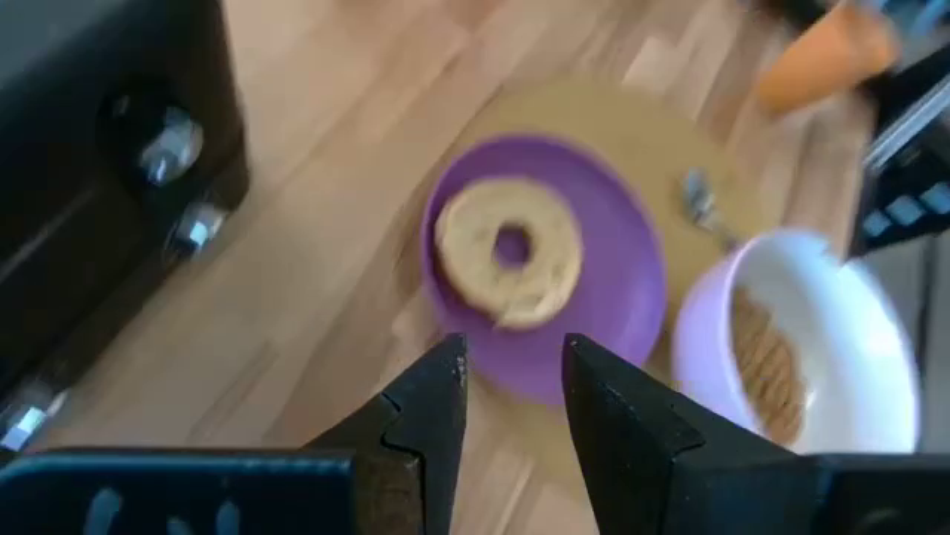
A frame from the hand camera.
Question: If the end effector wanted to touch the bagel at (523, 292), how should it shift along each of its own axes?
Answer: 1.9 cm right, then 6.8 cm down, then 20.4 cm forward

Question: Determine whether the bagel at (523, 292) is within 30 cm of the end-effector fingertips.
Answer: yes

